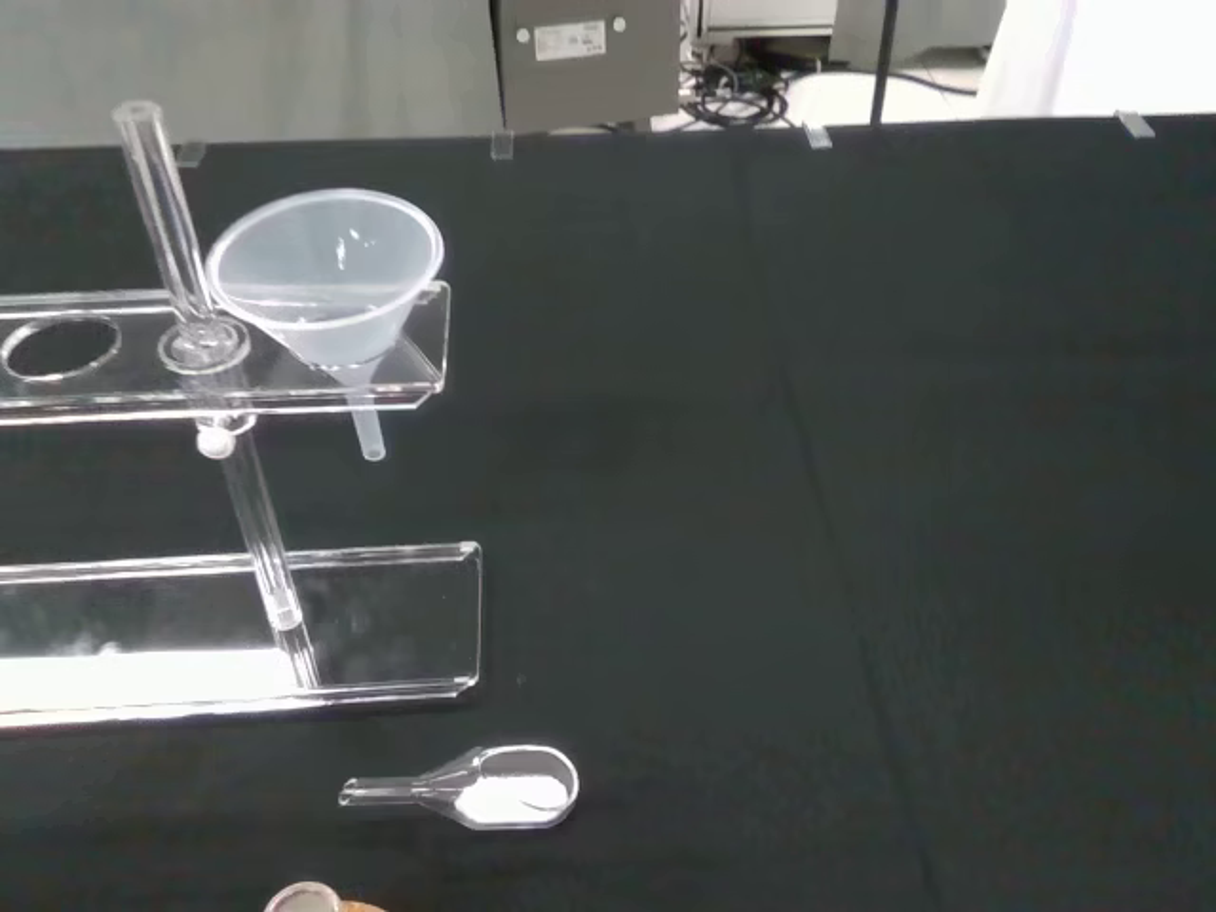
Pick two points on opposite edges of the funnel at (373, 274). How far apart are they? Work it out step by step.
Physical size: about 7.7 cm
Edge pixels: (294, 354), (430, 219)
Size in the image = sqrt((430 - 294)^2 + (354 - 219)^2) = 192 px
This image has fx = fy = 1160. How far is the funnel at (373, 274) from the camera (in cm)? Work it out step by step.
Distance from the camera = focal length * physical size / size in the image = 1160 * 7.7 / 192 = 46.5 cm
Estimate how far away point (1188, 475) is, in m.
0.692
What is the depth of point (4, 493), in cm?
67.5
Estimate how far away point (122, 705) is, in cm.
56.8
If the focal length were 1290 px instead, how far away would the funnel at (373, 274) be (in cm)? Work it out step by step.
Distance from the camera = focal length * physical size / size in the image = 1290 * 7.7 / 192 = 51.7 cm
